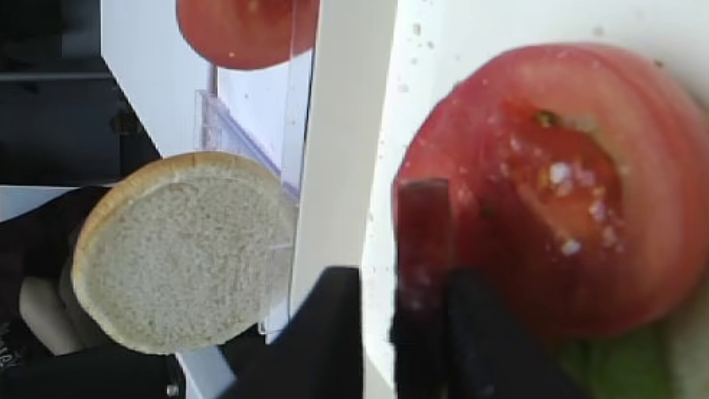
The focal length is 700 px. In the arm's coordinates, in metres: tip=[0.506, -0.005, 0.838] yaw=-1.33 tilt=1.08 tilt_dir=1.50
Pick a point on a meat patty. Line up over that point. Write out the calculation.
Meat patty: pixel (422, 235)
Spot straight below the gripper: (556, 291)
Offset right in the picture: about 0.008 m (measured parallel to the ground, though from here the point appears left of the landing spot)
Offset up in the picture: about 0.017 m
Picture right, in the arm's axes = (cos(yaw), sin(yaw)) = (cos(-1.33), sin(-1.33)) = (0.238, -0.971)
Picture up, in the arm's axes = (-sin(yaw), cos(yaw)) = (0.971, 0.238)
Move = offset right * picture right + offset up * picture up = 0.008 * (0.238, -0.971) + 0.017 * (0.971, 0.238) = (0.018, -0.004) m
New position = tip + move = (0.506, -0.005) + (0.018, -0.004) = (0.524, -0.009) m
Length of the move = sqrt(0.018^2 + (-0.004)^2) = 0.018 m
Lined up already (within 0.02 m)? 0.018 < 0.02, so yes
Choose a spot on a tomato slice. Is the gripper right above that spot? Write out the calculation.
Tomato slice: pixel (620, 186)
Spot straight below the gripper: (556, 291)
Offset right in the picture: about 0.014 m
Offset up in the picture: about 0.022 m
Picture right, in the arm's axes = (cos(yaw), sin(yaw)) = (cos(-1.33), sin(-1.33)) = (0.238, -0.971)
Picture up, in the arm's axes = (-sin(yaw), cos(yaw)) = (0.971, 0.238)
Move = offset right * picture right + offset up * picture up = 0.014 * (0.238, -0.971) + 0.022 * (0.971, 0.238) = (0.025, -0.008) m
New position = tip + move = (0.506, -0.005) + (0.025, -0.008) = (0.531, -0.013) m
Length of the move = sqrt(0.025^2 + (-0.008)^2) = 0.026 m
Lined up (within 0.02 m)? 0.026 >= 0.02, so no
